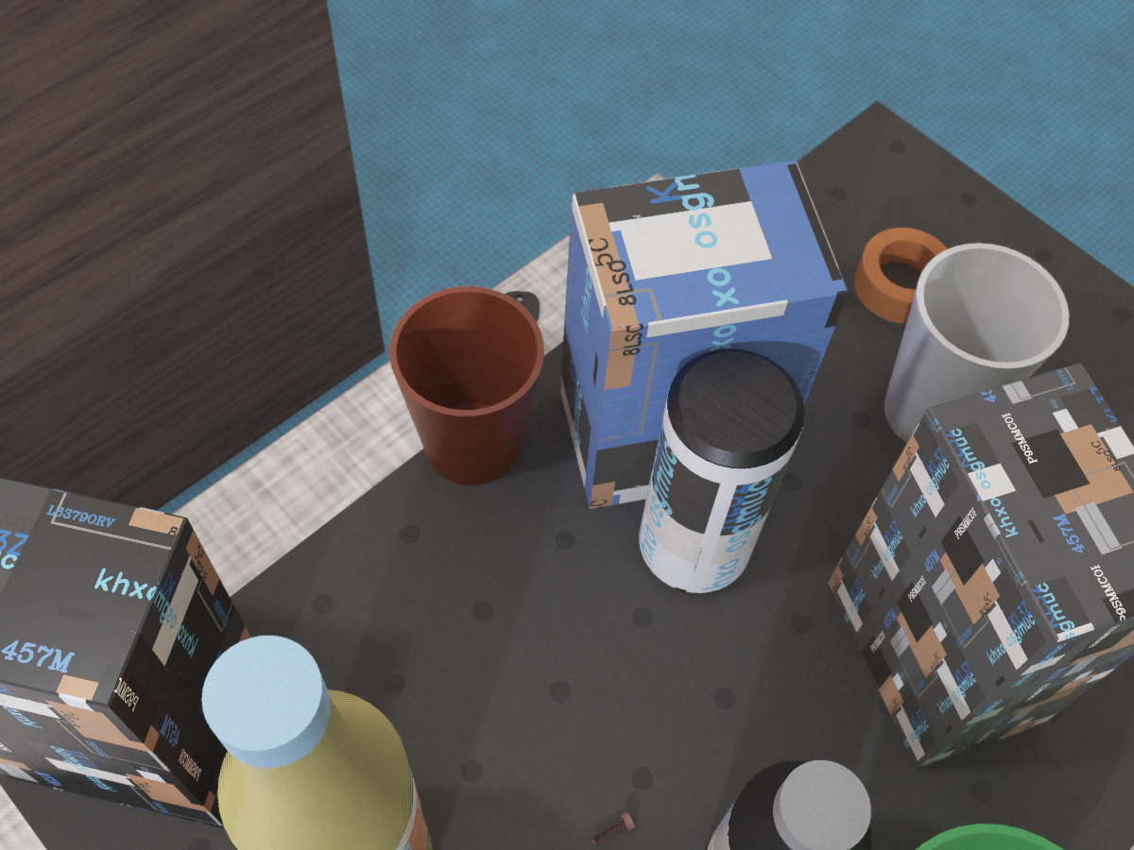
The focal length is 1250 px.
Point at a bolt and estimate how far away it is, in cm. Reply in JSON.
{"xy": [615, 828], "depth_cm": 52.4}
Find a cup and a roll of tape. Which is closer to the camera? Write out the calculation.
Cup: pixel (978, 320), depth ~ 60.4 cm
Roll of tape: pixel (890, 250), depth ~ 67.1 cm
Depths: 60.4 < 67.1
Closer to the camera: cup
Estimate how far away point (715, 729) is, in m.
0.55
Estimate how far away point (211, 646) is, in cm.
45.5
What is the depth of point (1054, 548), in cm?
41.9
